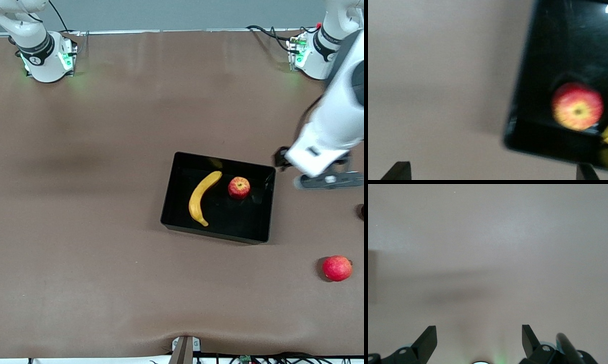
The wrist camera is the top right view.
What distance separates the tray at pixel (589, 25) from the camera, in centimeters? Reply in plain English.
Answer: The camera is separated from the tray at pixel (589, 25) by 42.4 centimetres.
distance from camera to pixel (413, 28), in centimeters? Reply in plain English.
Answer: The depth of pixel (413, 28) is 46.5 centimetres.
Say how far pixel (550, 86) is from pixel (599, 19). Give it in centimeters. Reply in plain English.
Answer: The vector from pixel (550, 86) to pixel (599, 19) has a length of 13.2 centimetres.
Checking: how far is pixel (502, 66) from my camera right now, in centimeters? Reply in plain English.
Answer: In this image, the depth of pixel (502, 66) is roughly 46.3 centimetres.
